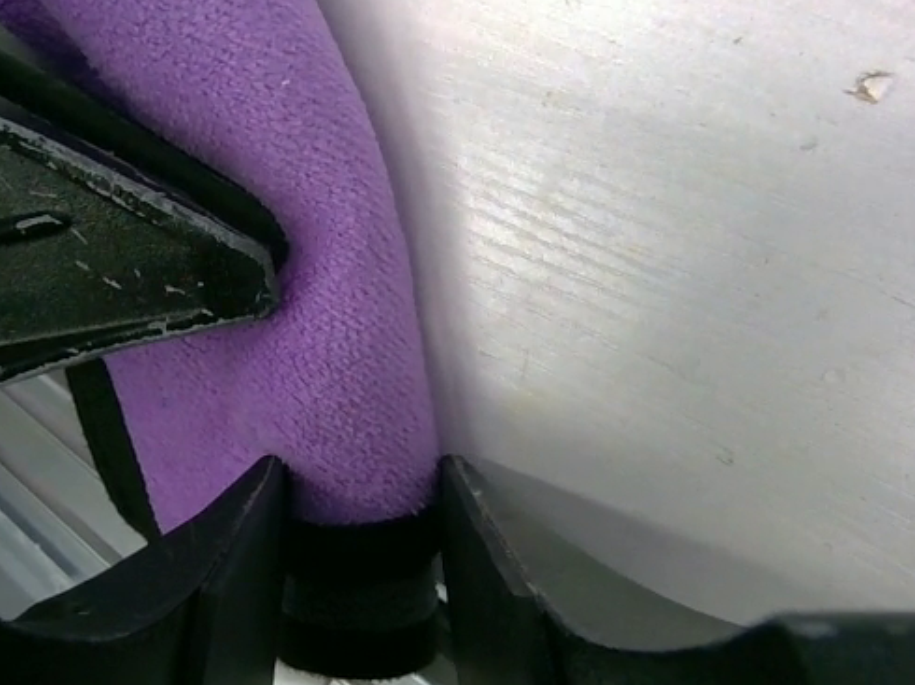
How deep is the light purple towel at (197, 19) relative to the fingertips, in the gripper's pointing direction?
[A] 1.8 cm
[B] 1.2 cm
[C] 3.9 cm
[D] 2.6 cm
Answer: [C] 3.9 cm
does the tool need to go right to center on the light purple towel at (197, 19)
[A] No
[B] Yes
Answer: [A] No
